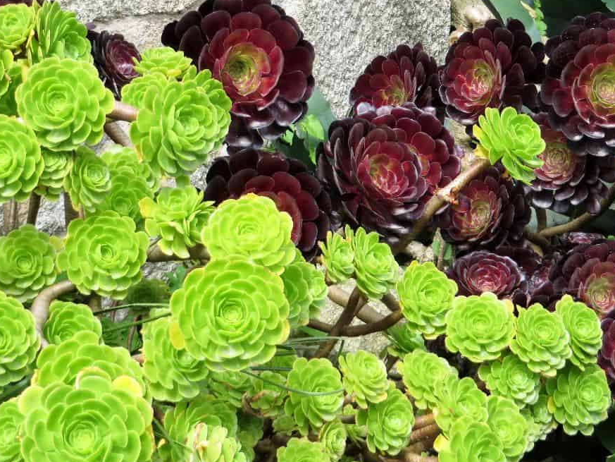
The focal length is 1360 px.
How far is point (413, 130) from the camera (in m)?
1.80
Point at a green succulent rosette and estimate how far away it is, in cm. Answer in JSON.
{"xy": [85, 436], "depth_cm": 126.3}
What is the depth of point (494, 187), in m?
1.94
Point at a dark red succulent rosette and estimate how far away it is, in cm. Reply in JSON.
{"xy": [249, 56], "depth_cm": 174.0}
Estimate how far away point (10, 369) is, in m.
1.41
